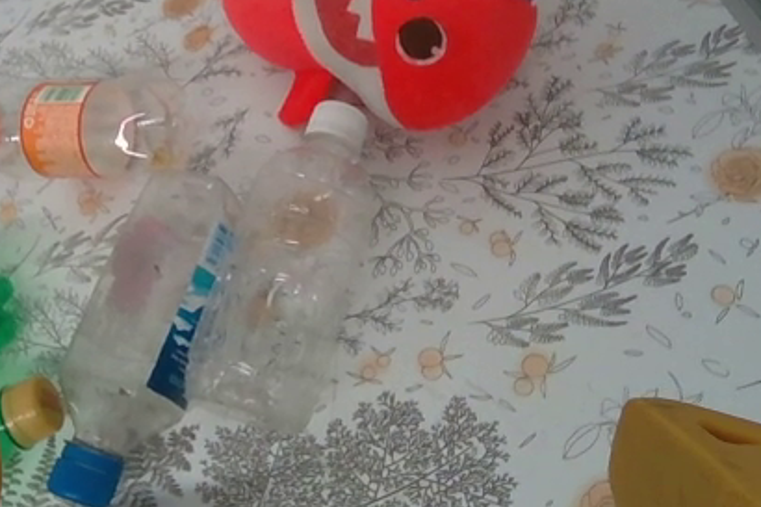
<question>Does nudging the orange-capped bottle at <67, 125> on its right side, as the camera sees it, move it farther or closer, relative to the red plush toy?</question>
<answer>farther</answer>
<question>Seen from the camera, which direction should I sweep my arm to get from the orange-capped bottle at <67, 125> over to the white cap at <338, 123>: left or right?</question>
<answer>right</answer>
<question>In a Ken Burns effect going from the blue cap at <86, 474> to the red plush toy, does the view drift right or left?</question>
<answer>right</answer>
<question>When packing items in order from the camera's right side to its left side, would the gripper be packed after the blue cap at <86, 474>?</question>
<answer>no</answer>
